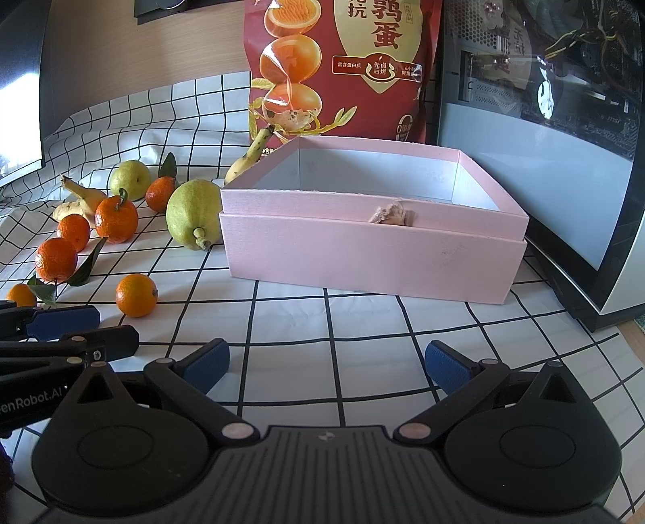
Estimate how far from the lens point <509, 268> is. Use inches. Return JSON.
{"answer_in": 6.6}
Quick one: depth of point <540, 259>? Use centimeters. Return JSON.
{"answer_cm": 20.6}
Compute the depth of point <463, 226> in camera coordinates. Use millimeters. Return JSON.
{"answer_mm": 161}
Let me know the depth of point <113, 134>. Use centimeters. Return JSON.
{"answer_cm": 37.5}
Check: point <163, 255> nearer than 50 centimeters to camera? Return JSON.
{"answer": true}
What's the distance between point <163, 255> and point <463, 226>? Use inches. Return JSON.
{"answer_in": 9.3}
